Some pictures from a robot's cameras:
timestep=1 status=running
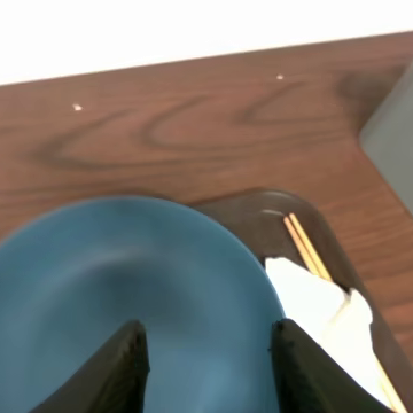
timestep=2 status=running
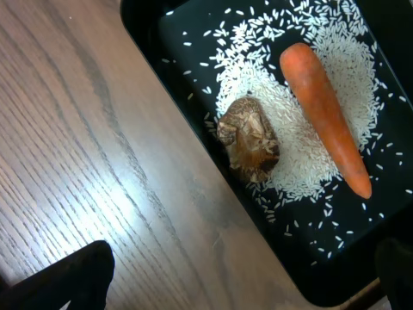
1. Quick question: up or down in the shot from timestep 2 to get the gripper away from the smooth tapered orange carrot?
down
